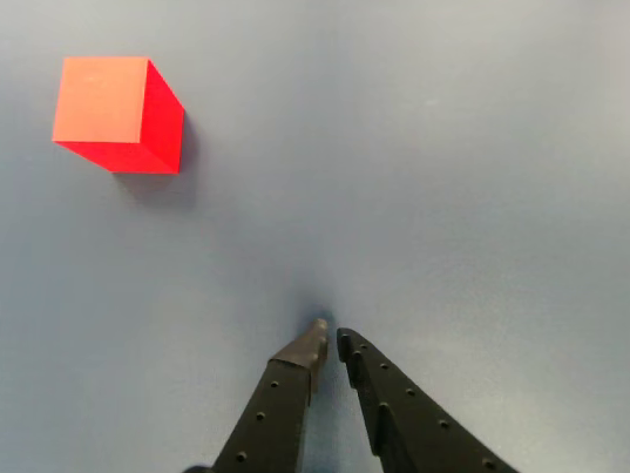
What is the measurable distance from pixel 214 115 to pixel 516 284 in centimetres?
16.3

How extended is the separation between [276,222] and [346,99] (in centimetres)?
7.1

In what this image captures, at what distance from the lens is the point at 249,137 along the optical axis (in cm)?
14.2

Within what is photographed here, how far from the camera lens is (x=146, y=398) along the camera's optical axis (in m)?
0.121

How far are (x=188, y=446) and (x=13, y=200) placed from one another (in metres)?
0.147

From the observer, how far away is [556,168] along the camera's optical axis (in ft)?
0.486

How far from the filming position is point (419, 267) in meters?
0.137

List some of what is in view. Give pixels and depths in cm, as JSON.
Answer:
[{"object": "cube", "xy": [116, 113], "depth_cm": 10.8}]

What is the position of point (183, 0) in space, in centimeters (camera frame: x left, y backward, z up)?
(7.0, -15.1, 12.6)

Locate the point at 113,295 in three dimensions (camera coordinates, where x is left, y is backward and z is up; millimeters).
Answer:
(95, -127, -28)

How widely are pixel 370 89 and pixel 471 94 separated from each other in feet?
0.161

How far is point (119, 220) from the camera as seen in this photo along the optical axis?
0.433ft

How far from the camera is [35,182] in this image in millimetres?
132

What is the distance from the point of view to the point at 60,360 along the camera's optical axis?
12.1cm

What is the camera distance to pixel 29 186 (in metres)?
0.132
